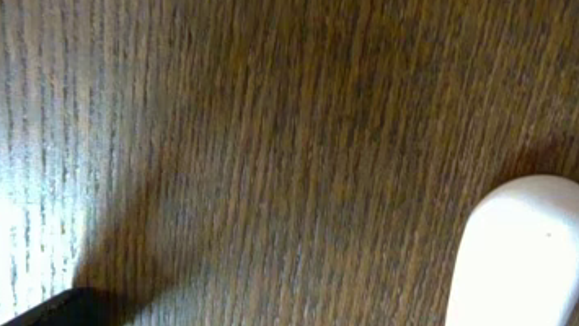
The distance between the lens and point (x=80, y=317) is 96 mm.
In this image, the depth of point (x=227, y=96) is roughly 81 mm.
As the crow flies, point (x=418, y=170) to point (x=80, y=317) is 62 mm.
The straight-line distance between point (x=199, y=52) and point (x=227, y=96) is 8 mm.
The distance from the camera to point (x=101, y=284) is 101 mm.
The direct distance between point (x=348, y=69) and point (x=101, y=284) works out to 60 mm.
